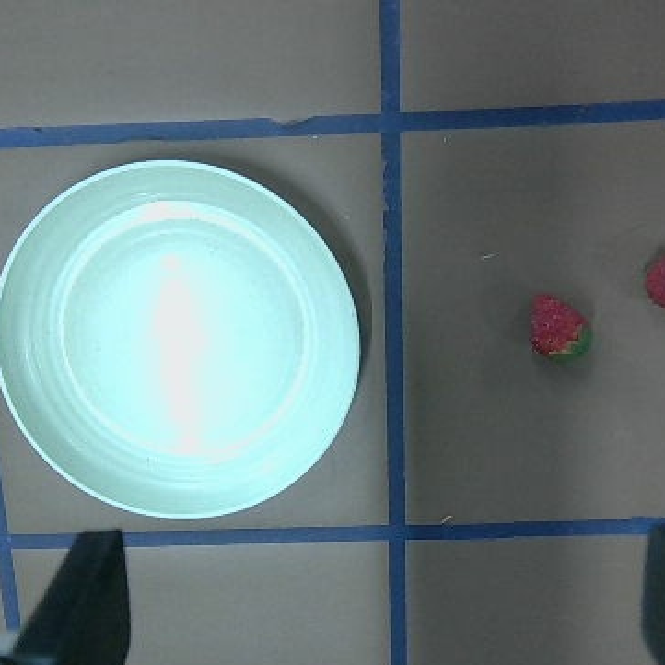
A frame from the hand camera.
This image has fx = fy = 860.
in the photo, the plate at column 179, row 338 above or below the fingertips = Above.
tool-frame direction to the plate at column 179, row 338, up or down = Down.
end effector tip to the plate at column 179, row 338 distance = 33.3 cm.
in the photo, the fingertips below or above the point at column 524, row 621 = Above.
